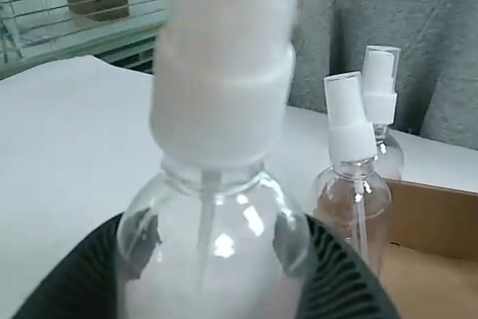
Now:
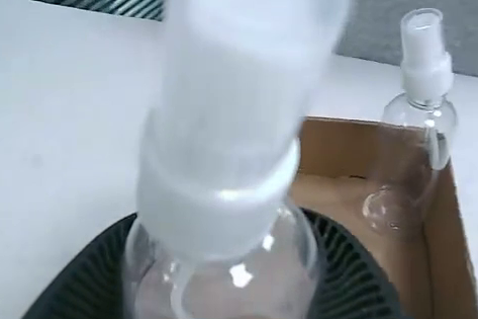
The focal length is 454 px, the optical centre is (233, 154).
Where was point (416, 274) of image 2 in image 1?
out of view
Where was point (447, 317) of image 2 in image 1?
out of view
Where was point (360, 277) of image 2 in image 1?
on the gripper
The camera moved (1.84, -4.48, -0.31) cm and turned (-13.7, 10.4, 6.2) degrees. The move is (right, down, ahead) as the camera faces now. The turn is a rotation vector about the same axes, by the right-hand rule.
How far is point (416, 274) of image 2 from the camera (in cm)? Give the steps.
In image 1: out of view, so can't triangulate
Depth: about 29.3 cm
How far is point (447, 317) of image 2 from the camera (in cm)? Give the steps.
In image 1: out of view, so can't triangulate
Depth: about 25.2 cm
